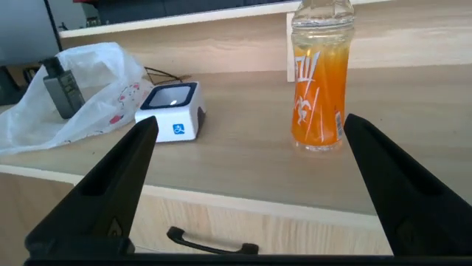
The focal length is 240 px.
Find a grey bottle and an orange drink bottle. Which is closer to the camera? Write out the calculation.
Grey bottle: at (60, 90), depth ≈ 55.4 cm
Orange drink bottle: at (319, 81), depth ≈ 26.5 cm
Compare the depths: 26.5 < 55.4
Closer: orange drink bottle
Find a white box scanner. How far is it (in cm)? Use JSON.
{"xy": [172, 111], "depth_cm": 36.8}
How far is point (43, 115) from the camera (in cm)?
56.7
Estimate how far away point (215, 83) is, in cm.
65.9
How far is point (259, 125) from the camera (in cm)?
39.9
